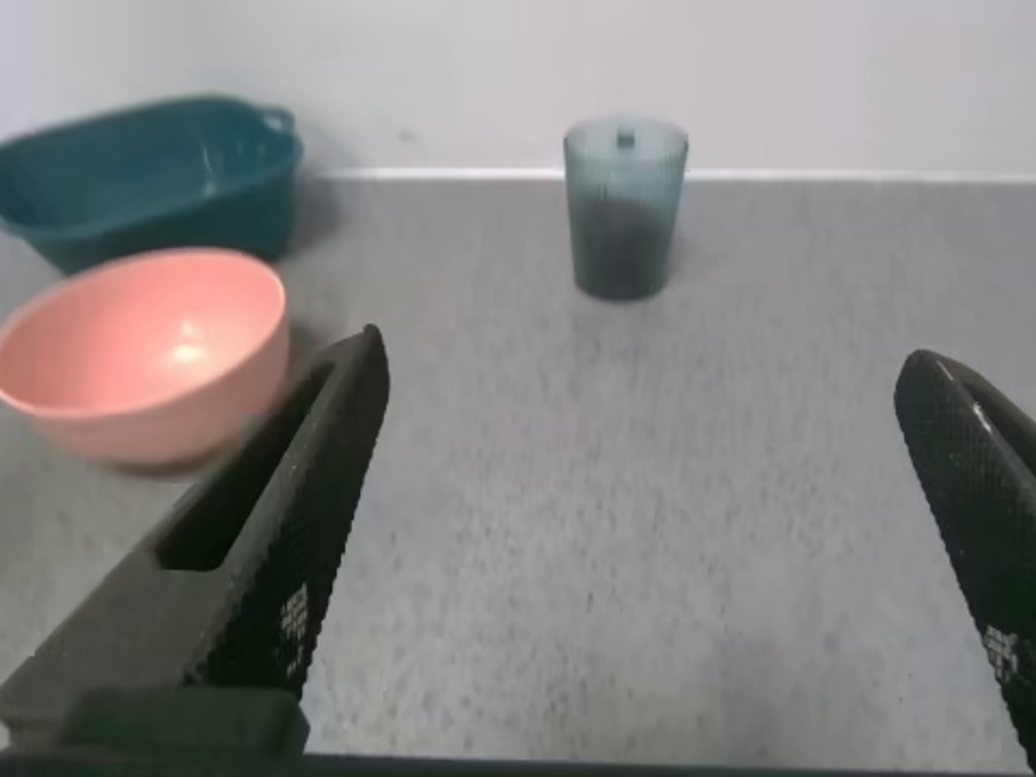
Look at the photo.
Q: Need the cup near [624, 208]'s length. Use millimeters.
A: 133
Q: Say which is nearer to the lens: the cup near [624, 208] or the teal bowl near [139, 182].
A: cup
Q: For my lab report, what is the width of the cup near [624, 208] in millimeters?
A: 75
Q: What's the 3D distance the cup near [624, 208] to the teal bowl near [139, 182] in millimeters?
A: 434
